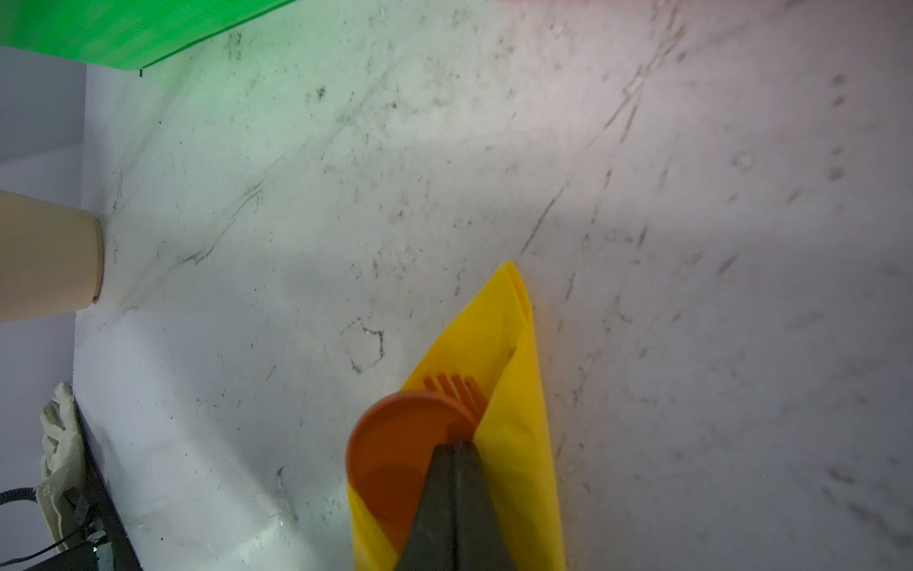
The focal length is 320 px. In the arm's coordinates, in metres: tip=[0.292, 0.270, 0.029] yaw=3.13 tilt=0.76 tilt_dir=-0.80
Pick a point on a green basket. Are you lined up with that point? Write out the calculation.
Green basket: at (121, 34)
Where the gripper would land if it went straight down: (467, 442)
Offset right in the picture ≈ -0.218 m
Offset up in the picture ≈ 0.193 m
Picture right, in the arm's axes = (cos(yaw), sin(yaw)) = (cos(3.13), sin(3.13)) = (-1.000, 0.012)
Picture up, in the arm's axes = (-sin(yaw), cos(yaw)) = (-0.012, -1.000)
Move = offset right · picture right + offset up · picture up = -0.218 · (-1.000, 0.012) + 0.193 · (-0.012, -1.000) = (0.216, -0.196) m
Goal = tip + move = (0.292, 0.270) + (0.216, -0.196) = (0.508, 0.074) m
Length of the move = √(0.216² + (-0.196)²) = 0.292 m
Lined up (within 0.02 m)? 0.292 ≥ 0.02, so no
